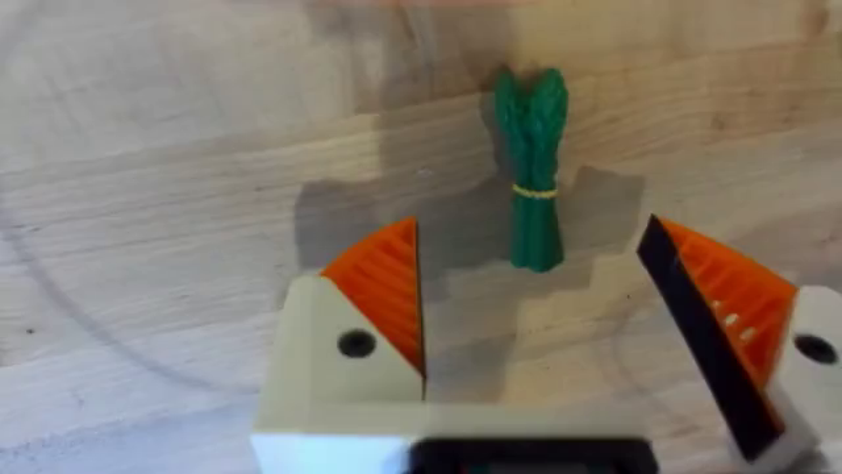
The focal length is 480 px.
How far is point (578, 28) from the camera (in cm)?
22.1
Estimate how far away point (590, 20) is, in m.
0.221
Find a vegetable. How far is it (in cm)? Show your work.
Pixel: (529, 167)
Edges: (530, 79), (530, 269)
Apparent size = 269 − 79 = 190 px
Real size ≈ 9.3 cm
Depth = focal length × real size ÷ apparent size = 480 × 9.3 ÷ 190 = 23.5 cm
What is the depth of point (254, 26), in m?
0.199
